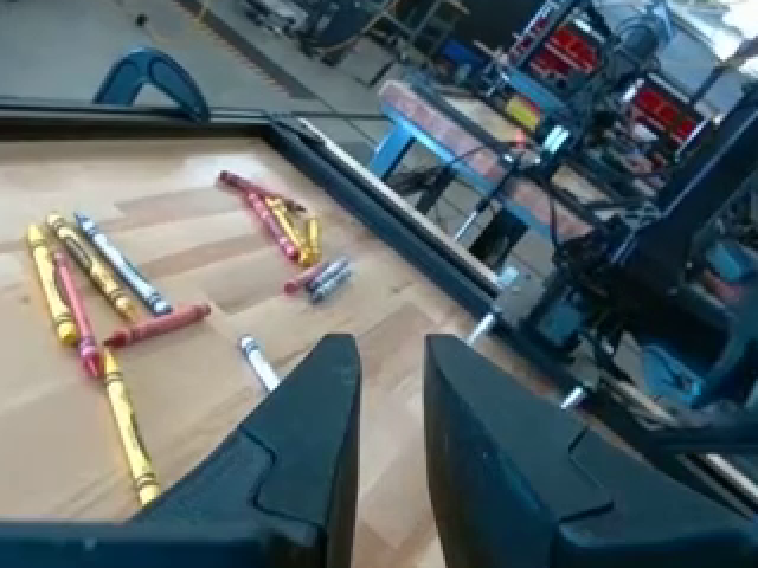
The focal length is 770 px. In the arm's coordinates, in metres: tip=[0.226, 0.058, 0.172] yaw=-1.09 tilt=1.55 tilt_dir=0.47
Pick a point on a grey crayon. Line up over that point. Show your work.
Grey crayon: pixel (114, 256)
Going straight down, the gripper lands: below the image
Offset right in the image ≈ -0.050 m
Offset up in the image ≈ 0.321 m
Image right, in the arm's axes = (cos(yaw), sin(yaw)) = (cos(-1.09), sin(-1.09)) = (0.462, -0.887)
Image up, in the arm's axes = (-sin(yaw), cos(yaw)) = (0.887, 0.462)
Move = offset right × image right + offset up × image up = -0.050 × (0.462, -0.887) + 0.321 × (0.887, 0.462) = (0.262, 0.193) m
Target = tip + move = (0.226, 0.058) + (0.262, 0.193) = (0.488, 0.251) m
Distance to move = √(0.262² + 0.193²) = 0.325 m
Lined up already (within 0.02 m)? 0.325 ≥ 0.02, so no
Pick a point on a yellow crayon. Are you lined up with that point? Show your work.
Yellow crayon: pixel (62, 315)
Going straight down, the gripper lands: below the image
Offset right in the image ≈ -0.056 m
Offset up in the image ≈ 0.248 m
Image right, in the arm's axes = (cos(yaw), sin(yaw)) = (cos(-1.09), sin(-1.09)) = (0.462, -0.887)
Image up, in the arm's axes = (-sin(yaw), cos(yaw)) = (0.887, 0.462)
Move = offset right × image right + offset up × image up = -0.056 × (0.462, -0.887) + 0.248 × (0.887, 0.462) = (0.194, 0.164) m
Target = tip + move = (0.226, 0.058) + (0.194, 0.164) = (0.420, 0.222) m
Distance to move = √(0.194² + 0.164²) = 0.254 m
Lined up (within 0.02 m)? 0.254 ≥ 0.02, so no
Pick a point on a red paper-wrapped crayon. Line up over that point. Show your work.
Red paper-wrapped crayon: pixel (188, 315)
Going straight down, the gripper lands: below the image
Offset right in the image ≈ 0.003 m
Offset up in the image ≈ 0.307 m
Image right, in the arm's axes = (cos(yaw), sin(yaw)) = (cos(-1.09), sin(-1.09)) = (0.462, -0.887)
Image up, in the arm's axes = (-sin(yaw), cos(yaw)) = (0.887, 0.462)
Move = offset right × image right + offset up × image up = 0.003 × (0.462, -0.887) + 0.307 × (0.887, 0.462) = (0.274, 0.139) m
Target = tip + move = (0.226, 0.058) + (0.274, 0.139) = (0.500, 0.197) m
Distance to move = √(0.274² + 0.139²) = 0.307 m
Lined up already (within 0.02 m)? 0.307 ≥ 0.02, so no
